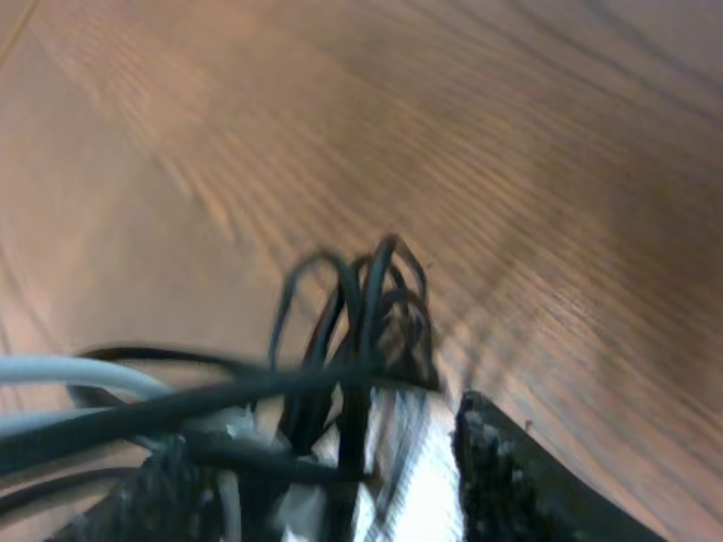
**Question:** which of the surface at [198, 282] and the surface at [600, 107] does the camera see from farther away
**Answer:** surface at [198, 282]

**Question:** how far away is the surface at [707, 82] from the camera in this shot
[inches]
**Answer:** 9.0

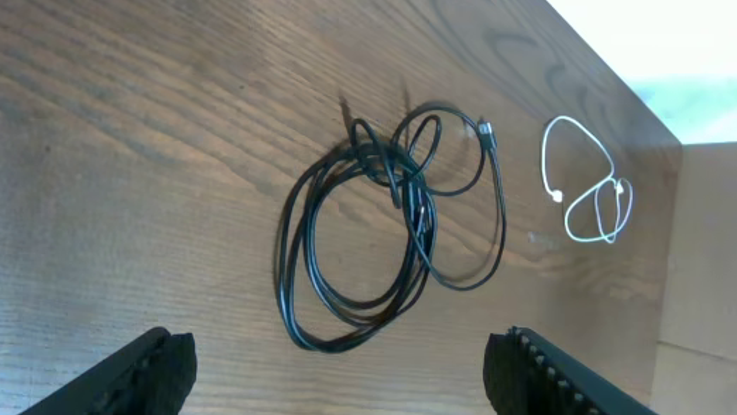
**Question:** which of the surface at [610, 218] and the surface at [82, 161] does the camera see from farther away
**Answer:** surface at [610, 218]

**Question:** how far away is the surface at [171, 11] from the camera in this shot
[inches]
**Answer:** 11.6

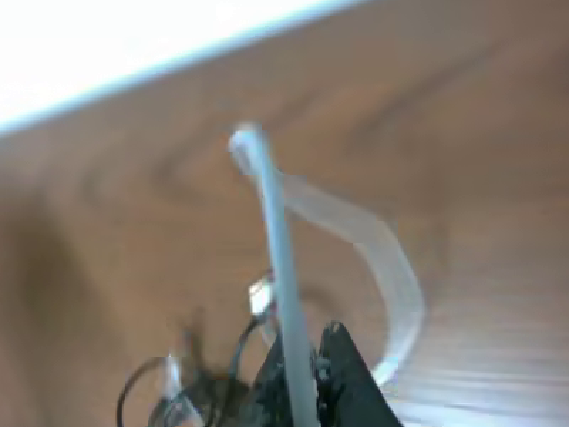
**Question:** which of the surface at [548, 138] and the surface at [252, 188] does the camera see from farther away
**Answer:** surface at [252, 188]

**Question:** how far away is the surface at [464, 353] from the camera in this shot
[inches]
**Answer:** 11.2

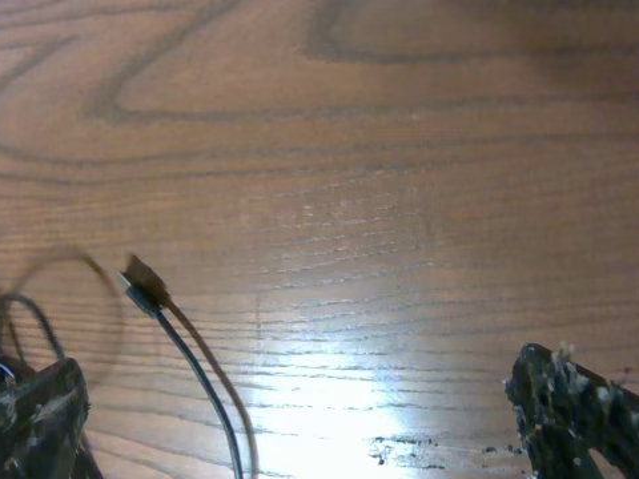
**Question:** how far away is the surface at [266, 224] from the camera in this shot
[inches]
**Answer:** 9.1

